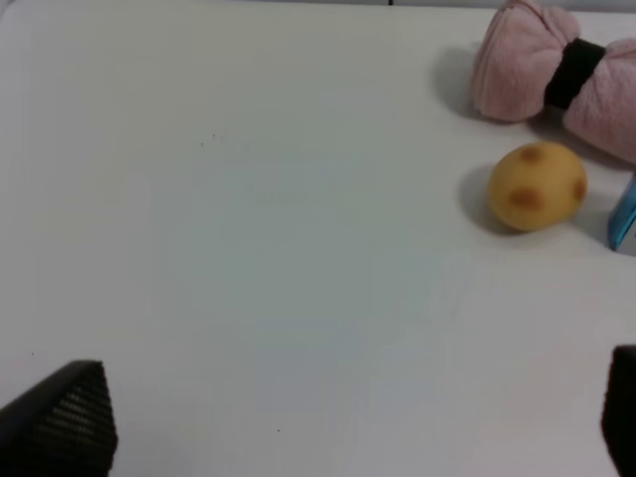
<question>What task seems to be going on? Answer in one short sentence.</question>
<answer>The open gripper seems to be over a table, perhaps about to pick something up, but the exact task isn't clear.</answer>
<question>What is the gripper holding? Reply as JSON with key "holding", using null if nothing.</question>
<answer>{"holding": null}</answer>
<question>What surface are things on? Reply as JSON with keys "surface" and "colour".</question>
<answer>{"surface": "smooth tabletop", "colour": "white"}</answer>
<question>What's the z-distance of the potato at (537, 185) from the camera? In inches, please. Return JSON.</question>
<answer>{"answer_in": 17}</answer>
